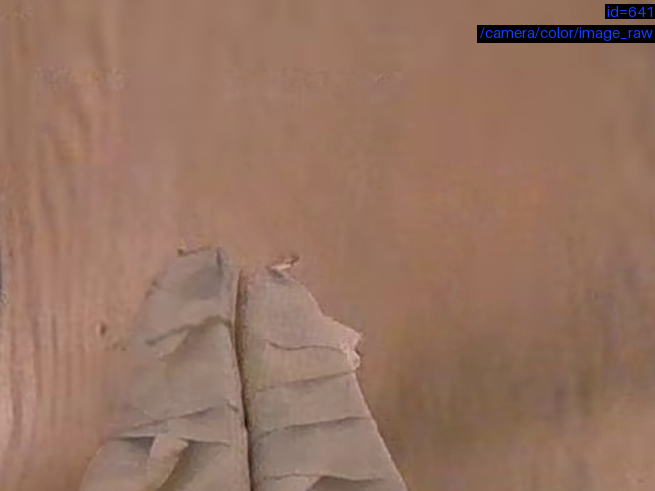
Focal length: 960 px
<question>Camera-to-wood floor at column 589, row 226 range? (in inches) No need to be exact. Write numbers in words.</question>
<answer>twenty-four inches</answer>
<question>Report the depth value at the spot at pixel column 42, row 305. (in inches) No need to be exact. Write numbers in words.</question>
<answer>sixteen inches</answer>
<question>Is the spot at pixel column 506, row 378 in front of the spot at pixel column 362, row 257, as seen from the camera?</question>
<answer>nope</answer>
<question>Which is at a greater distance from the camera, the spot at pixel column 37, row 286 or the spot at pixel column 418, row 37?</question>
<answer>the spot at pixel column 418, row 37</answer>
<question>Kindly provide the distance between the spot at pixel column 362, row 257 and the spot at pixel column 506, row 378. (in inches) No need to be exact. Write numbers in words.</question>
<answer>six inches</answer>
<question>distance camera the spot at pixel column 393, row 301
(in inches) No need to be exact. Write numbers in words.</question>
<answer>twenty-one inches</answer>
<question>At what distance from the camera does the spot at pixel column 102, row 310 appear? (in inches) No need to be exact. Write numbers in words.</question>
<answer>seventeen inches</answer>
